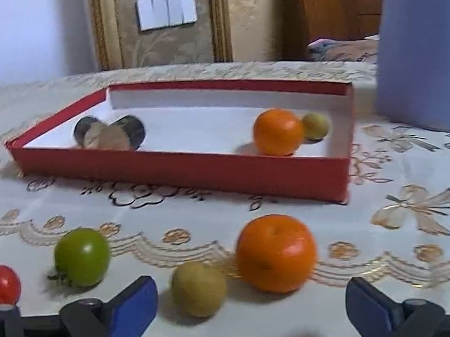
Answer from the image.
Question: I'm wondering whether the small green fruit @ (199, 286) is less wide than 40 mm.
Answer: Yes.

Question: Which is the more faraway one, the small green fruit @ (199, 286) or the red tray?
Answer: The red tray.

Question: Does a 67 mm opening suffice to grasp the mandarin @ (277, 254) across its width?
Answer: Yes.

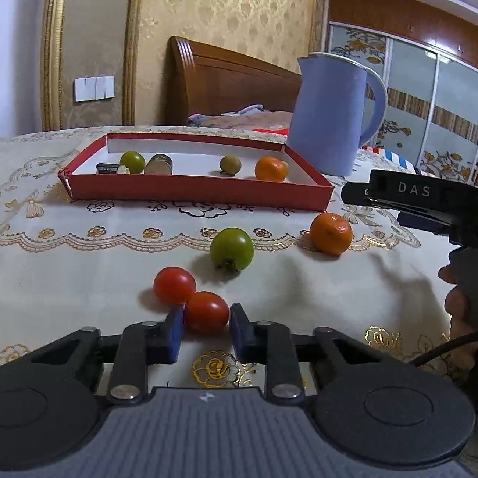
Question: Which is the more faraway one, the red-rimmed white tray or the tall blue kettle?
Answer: The tall blue kettle.

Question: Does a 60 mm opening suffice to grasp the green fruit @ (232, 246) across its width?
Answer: Yes.

